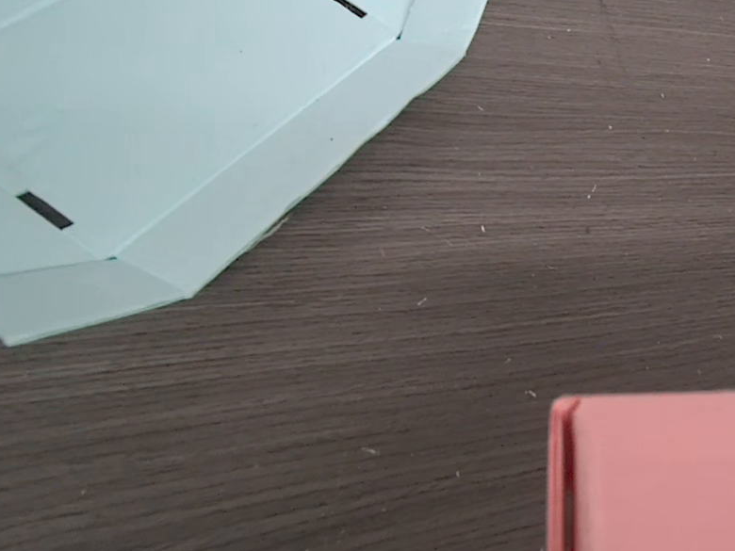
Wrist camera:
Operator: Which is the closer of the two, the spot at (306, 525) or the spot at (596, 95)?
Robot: the spot at (306, 525)
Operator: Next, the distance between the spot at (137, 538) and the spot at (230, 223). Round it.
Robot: 9 cm
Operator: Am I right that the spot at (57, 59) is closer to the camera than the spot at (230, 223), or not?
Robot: no
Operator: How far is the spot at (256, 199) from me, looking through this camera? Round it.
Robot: 24 cm
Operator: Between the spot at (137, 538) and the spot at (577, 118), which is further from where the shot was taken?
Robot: the spot at (577, 118)
